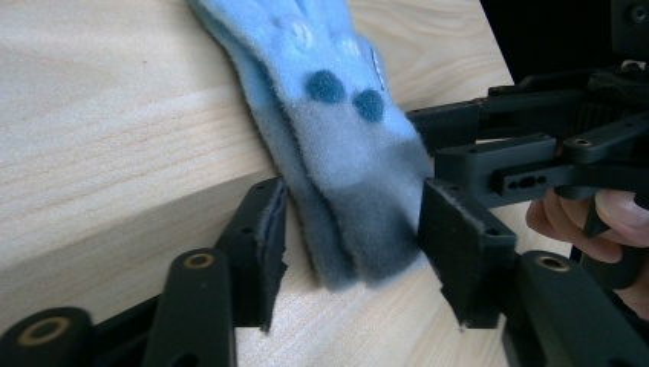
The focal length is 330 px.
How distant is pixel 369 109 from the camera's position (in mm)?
100

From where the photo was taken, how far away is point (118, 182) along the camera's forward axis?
0.272ft

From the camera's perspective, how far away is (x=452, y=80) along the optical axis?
0.25 meters

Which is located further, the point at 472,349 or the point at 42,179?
the point at 472,349

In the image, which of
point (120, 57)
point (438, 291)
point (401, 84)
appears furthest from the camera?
point (401, 84)

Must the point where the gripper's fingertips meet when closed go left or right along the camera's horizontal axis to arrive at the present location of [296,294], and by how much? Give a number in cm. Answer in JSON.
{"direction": "left", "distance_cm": 1.9}

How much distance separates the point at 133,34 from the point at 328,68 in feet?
0.19

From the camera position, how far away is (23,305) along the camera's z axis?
66 millimetres

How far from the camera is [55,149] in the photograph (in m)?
0.08

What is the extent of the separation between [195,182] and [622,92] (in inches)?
6.97

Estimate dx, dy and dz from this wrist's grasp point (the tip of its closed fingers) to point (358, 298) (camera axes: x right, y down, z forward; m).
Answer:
(0.004, 0.037, 0.014)

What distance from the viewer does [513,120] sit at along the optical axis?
0.540 feet

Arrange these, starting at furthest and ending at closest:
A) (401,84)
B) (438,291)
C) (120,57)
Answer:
(401,84) > (438,291) > (120,57)

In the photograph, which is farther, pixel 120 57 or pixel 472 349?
pixel 472 349

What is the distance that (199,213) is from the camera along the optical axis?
0.10 meters

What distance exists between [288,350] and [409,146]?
76mm

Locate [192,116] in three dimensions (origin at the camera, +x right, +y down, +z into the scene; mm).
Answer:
(-40, -20, 101)

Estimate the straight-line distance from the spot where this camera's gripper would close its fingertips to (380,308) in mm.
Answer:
49

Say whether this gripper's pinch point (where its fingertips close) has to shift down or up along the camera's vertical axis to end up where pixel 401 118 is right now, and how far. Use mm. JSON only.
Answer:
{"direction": "up", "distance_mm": 30}

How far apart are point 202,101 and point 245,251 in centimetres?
6.0

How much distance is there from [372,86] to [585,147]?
0.231 feet

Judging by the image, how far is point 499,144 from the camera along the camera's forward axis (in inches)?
3.94

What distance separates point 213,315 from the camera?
50mm

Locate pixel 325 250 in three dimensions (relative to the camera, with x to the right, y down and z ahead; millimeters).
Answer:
(0, 19, 97)

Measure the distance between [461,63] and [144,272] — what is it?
0.905ft

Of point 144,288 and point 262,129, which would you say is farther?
point 262,129

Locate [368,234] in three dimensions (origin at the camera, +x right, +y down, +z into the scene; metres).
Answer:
(0.012, 0.014, 0.094)
